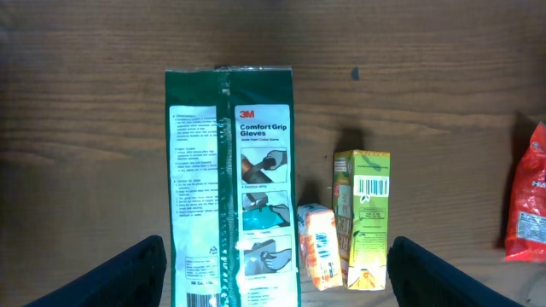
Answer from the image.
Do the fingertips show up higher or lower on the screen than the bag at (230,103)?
lower
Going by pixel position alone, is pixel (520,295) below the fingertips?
yes
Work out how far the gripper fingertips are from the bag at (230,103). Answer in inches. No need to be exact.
9 inches
